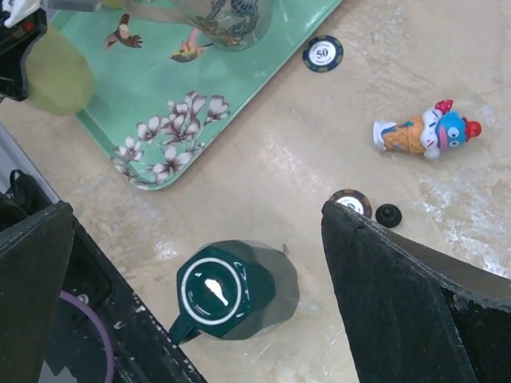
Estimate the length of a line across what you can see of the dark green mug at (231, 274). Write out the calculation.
Physical size ≈ 7.0 cm
Endpoints: (229, 240), (235, 339)
Size in pixels = √((235 - 229)² + (339 - 240)²) = 99 px
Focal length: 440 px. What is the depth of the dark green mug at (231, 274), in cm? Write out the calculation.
Distance = focal length × physical size / size in pixels = 440 × 7.0 / 99 = 31.1 cm
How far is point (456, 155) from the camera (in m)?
0.368
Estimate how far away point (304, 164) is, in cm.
41.8
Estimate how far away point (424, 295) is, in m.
0.085
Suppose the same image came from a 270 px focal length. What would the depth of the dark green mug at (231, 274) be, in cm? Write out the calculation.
Distance = focal length × physical size / size in pixels = 270 × 7.0 / 99 = 19.1 cm
